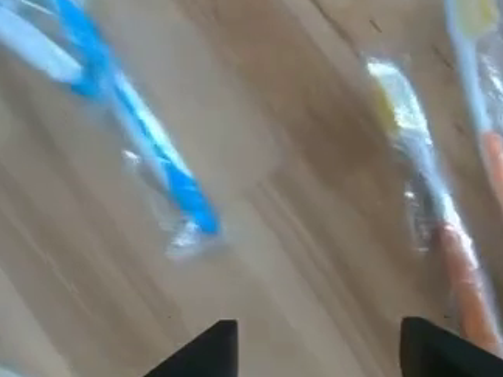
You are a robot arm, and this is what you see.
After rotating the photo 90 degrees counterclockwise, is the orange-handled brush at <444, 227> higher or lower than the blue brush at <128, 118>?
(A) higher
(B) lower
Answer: A
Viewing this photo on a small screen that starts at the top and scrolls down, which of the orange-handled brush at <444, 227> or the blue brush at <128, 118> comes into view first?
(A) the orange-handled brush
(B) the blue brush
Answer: B
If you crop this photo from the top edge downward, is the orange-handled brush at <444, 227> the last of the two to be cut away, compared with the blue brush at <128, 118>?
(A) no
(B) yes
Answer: B
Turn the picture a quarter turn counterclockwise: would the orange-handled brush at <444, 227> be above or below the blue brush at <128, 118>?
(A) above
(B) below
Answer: A
